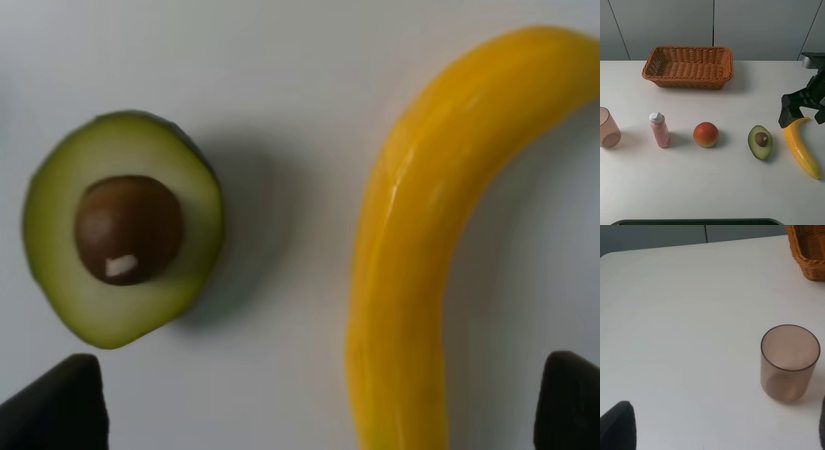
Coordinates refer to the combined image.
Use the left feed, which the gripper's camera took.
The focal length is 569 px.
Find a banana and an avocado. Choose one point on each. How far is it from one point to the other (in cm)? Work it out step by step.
Banana: at (403, 282), depth ≈ 20.6 cm
Avocado: at (123, 230), depth ≈ 18.7 cm
Difference across the image ≈ 9.7 cm
Depth difference = 20.6 - 18.7 = 1.9 cm
Straight-line distance = √(difference across the image² + depth difference²) = √(9.7² + 1.9²) = 9.9 cm
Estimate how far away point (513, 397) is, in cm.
25.1
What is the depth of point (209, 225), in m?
0.203
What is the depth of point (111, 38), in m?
0.230
